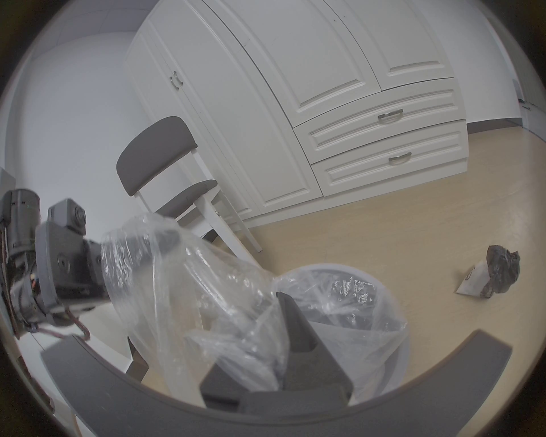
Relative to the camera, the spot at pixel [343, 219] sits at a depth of 64.2 cm.
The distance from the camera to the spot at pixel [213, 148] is 74.8 cm.
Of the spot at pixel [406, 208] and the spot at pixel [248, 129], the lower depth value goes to the spot at pixel [406, 208].
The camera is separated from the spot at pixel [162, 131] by 45.7 cm.
